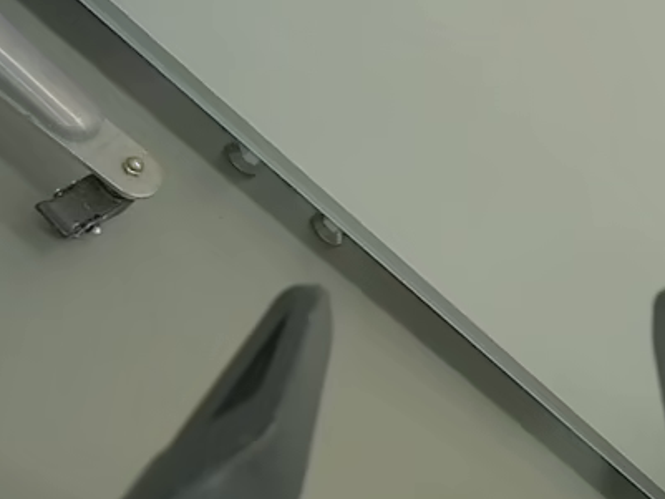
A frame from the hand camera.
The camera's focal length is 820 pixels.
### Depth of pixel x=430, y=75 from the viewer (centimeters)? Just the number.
62.7

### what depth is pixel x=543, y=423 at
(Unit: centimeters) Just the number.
90.5

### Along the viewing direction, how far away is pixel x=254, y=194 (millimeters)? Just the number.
795

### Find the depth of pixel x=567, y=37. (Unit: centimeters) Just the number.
57.3

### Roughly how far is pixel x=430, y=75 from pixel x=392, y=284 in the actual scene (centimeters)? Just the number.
28.6

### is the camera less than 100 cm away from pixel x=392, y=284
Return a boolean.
true

